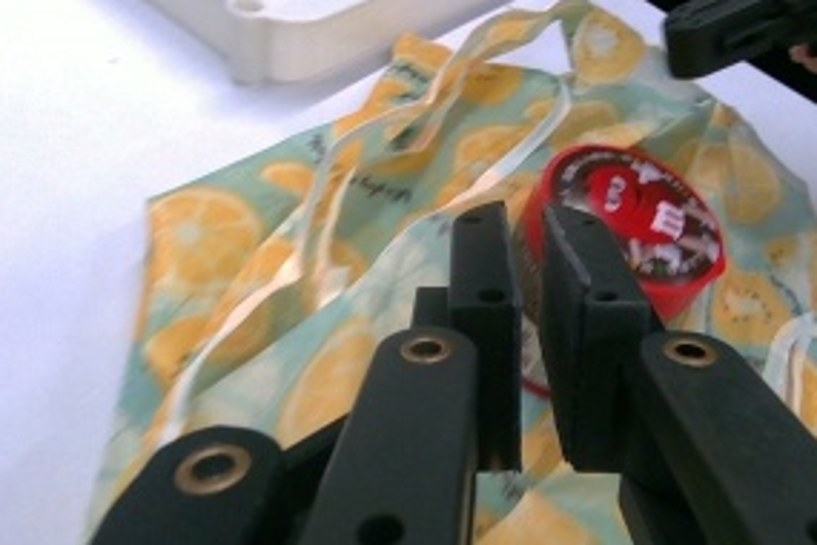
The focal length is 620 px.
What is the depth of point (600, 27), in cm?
31.2
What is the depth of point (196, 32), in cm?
30.5
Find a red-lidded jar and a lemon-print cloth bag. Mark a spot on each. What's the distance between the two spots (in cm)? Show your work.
Red-lidded jar: pixel (634, 225), depth ≈ 19.3 cm
Lemon-print cloth bag: pixel (247, 273), depth ≈ 18.7 cm
Offset in the image plane ≈ 11.9 cm
Depth offset = 19.3 − 18.7 = 0.6 cm
Straight-line distance = √(offset in the image plane² + depth offset²) = √(11.9² + 0.6²) = 11.9 cm
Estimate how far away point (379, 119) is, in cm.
23.1
